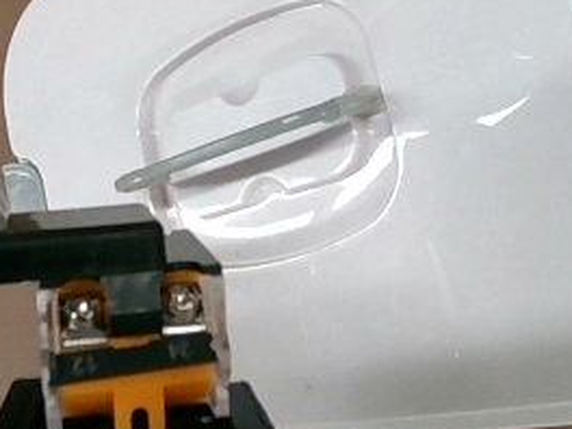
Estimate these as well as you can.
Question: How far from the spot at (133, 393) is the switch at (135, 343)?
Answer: 0.7 cm

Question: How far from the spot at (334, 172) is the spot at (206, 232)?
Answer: 7.0 cm

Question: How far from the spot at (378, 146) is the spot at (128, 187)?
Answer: 11.2 cm

